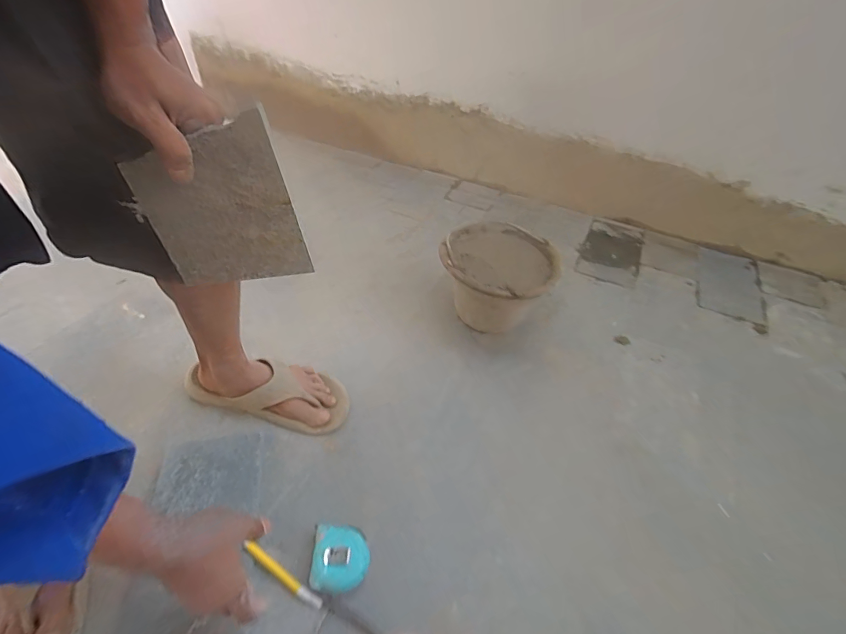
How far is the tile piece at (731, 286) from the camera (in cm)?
109.3
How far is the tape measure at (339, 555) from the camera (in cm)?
57.4
